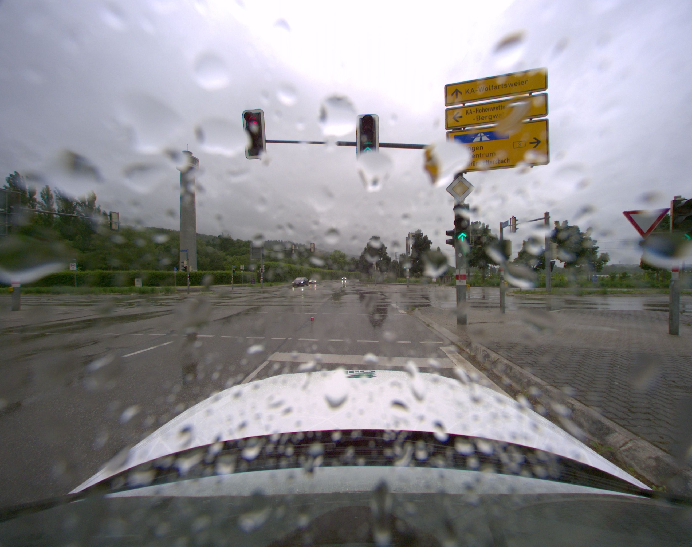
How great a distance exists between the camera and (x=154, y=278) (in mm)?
42957

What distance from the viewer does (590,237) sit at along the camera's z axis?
33.9m

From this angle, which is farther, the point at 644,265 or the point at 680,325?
the point at 644,265

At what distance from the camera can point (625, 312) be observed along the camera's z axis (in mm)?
8943

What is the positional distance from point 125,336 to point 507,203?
1098 cm

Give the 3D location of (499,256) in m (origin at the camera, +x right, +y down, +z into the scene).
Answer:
(21.34, -2.28, 37.30)

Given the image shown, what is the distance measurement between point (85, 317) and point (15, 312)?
5.74m

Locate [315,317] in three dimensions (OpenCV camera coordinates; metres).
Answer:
(-1.26, 1.58, 9.16)

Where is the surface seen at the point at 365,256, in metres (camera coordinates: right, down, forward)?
(2.96, -3.26, 53.53)

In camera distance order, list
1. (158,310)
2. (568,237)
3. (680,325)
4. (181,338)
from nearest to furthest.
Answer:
1. (181,338)
2. (680,325)
3. (158,310)
4. (568,237)

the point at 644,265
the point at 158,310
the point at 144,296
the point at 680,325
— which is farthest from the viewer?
the point at 644,265

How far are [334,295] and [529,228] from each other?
13687 mm

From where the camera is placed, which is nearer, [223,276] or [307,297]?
[307,297]

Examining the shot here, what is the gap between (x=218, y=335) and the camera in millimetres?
6794

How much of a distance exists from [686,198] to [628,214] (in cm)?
99

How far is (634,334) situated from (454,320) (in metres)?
4.06

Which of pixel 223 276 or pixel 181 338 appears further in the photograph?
pixel 223 276

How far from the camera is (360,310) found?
10898 millimetres

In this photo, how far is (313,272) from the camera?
7719cm

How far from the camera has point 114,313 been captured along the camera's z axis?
38.2 feet

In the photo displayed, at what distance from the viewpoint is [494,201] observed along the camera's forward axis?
7.41 m

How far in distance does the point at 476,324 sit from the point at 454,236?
2.57m

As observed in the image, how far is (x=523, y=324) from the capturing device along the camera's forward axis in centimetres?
743
